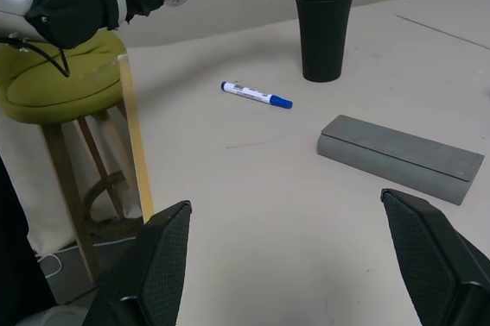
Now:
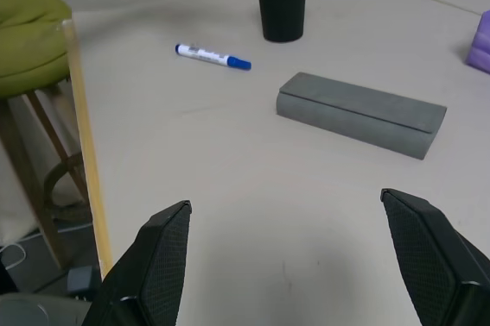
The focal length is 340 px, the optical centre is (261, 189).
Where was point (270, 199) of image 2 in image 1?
[312, 238]
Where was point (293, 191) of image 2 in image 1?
[334, 231]
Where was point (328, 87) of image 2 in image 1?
[368, 131]
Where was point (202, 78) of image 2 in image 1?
[246, 115]
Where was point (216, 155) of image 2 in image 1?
[261, 192]
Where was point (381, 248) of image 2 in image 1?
hidden
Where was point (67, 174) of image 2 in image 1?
[105, 191]
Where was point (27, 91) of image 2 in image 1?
[79, 117]
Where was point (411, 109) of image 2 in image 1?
[449, 157]
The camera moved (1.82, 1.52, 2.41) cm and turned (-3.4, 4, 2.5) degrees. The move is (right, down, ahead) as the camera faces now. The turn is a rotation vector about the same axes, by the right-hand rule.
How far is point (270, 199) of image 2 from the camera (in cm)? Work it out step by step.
Match in image 1: (312, 238)
Lens distortion: small
With the camera's turn undone = (312, 238) rotated by (3.4, -4, -2.5) degrees = (289, 216)
Disparity in x = 289 - 270 = 19 px
Pixels from centre = 289 - 261 = 28 px
Depth = (focal length · move right - pixels from centre · move ahead) / disparity = (340 · 1.82 - 28 · 2.41) / 19 = (618.8 - 67.48) / 19 = 551.32 / 19 = 29.0 cm
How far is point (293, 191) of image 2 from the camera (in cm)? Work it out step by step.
Match in image 1: (334, 231)
Lens distortion: small
With the camera's turn undone = (334, 231) rotated by (3.4, -4, -2.5) degrees = (310, 208)
Disparity in x = 310 - 293 = 17 px
Pixels from centre = 310 - 261 = 49 px
Depth = (focal length · move right - pixels from centre · move ahead) / disparity = (340 · 1.82 - 49 · 2.41) / 17 = (618.8 - 118.09) / 17 = 500.71 / 17 = 29.5 cm
